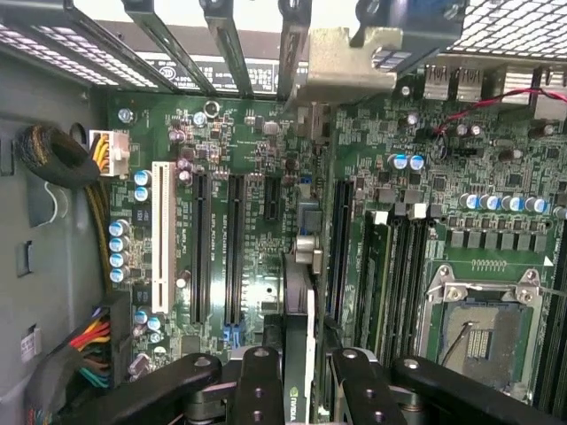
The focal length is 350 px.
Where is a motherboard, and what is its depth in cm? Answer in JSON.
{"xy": [426, 232], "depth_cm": 20.2}
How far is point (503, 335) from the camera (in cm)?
21.9
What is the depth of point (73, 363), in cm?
16.1
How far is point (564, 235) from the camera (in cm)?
21.2
